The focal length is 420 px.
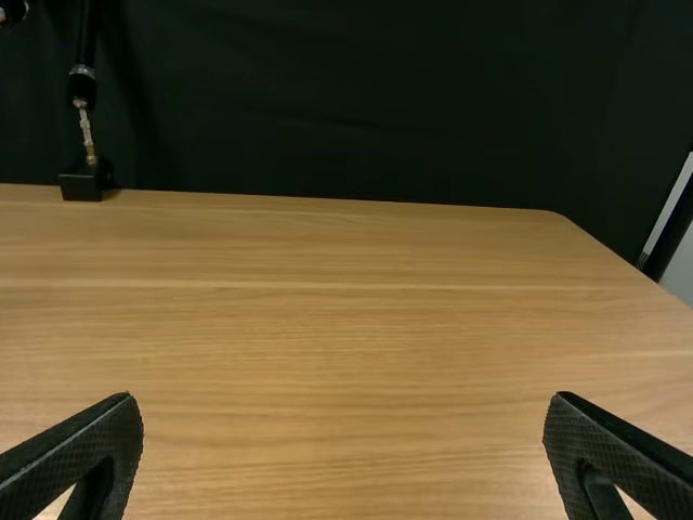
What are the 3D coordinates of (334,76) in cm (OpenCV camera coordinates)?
(-0.9, -27.9, 62.9)

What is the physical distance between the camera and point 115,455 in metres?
0.086

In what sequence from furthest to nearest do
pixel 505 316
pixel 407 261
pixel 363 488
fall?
pixel 407 261 > pixel 505 316 > pixel 363 488

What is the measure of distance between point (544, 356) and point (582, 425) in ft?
1.052

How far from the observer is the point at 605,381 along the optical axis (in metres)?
0.347

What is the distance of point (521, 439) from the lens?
0.289 metres

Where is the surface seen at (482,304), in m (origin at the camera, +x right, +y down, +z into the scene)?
(0.145, 0.044, 0.428)

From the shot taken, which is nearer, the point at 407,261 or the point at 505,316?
the point at 505,316

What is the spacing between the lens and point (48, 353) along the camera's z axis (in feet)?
1.020

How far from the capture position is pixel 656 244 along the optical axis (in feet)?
2.543

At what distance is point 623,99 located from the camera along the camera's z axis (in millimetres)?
674

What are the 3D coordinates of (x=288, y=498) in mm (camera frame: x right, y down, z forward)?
(-29, 134, 237)

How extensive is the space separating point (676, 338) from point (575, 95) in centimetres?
42.8

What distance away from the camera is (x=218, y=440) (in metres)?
0.264

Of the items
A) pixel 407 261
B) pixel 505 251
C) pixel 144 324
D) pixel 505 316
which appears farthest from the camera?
pixel 505 251

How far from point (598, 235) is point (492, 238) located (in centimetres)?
36.5

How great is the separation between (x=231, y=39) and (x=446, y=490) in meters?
0.615

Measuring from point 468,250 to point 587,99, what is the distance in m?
0.371

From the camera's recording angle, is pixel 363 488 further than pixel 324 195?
No

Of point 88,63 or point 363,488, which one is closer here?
point 363,488

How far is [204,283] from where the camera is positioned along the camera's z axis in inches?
16.14

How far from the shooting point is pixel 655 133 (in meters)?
0.706

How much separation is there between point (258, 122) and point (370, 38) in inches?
8.22
